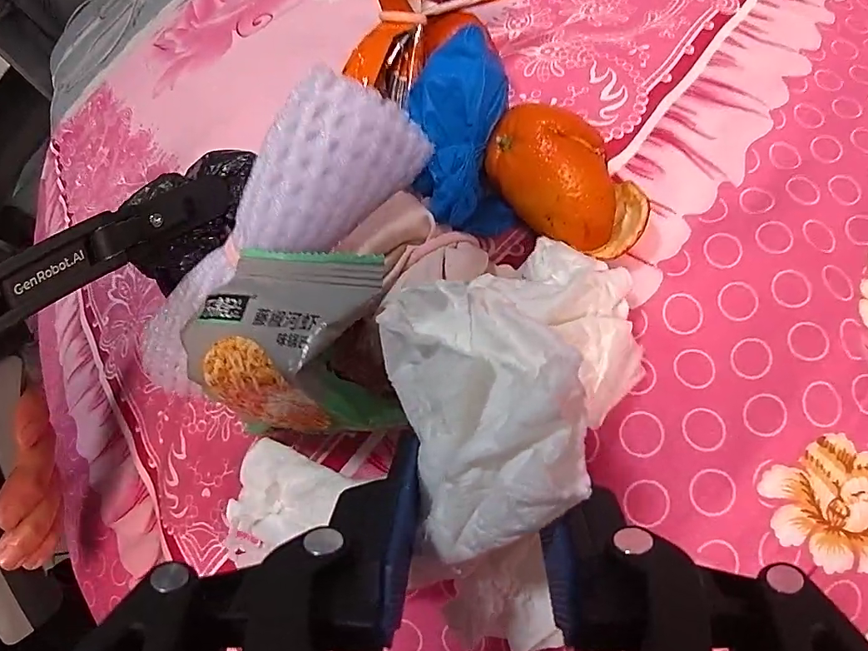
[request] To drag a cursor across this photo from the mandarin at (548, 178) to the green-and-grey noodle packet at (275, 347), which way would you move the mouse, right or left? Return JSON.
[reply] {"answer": "left"}
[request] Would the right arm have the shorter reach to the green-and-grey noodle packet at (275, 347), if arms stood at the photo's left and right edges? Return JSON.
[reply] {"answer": "no"}
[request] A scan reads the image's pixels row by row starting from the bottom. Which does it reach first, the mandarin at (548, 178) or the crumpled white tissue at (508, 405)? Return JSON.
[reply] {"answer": "the crumpled white tissue"}
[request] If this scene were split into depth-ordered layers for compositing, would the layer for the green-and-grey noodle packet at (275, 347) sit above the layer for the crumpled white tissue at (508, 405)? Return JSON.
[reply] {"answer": "no"}
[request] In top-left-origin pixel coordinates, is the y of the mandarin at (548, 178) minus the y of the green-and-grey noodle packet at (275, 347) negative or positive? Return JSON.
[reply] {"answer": "negative"}
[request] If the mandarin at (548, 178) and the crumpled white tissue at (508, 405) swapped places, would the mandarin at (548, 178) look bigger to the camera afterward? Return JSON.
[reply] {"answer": "yes"}
